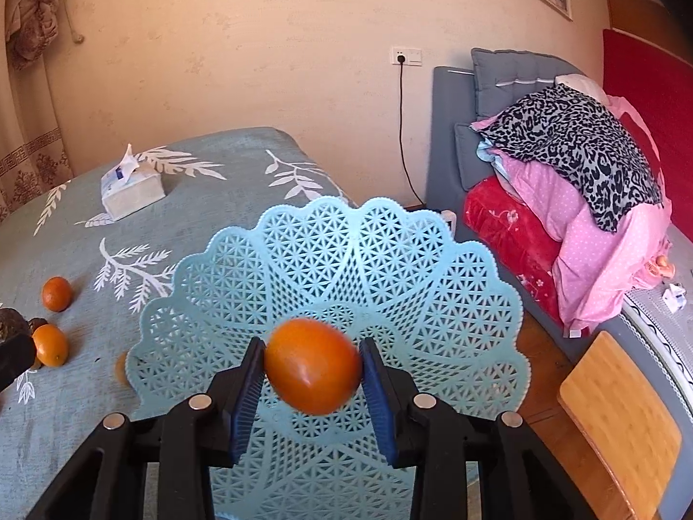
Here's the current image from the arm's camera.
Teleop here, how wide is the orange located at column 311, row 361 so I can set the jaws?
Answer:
roughly 1.5 in
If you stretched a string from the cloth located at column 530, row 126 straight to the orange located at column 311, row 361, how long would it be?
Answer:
roughly 57.0 in
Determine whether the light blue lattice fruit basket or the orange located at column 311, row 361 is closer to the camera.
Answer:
the orange
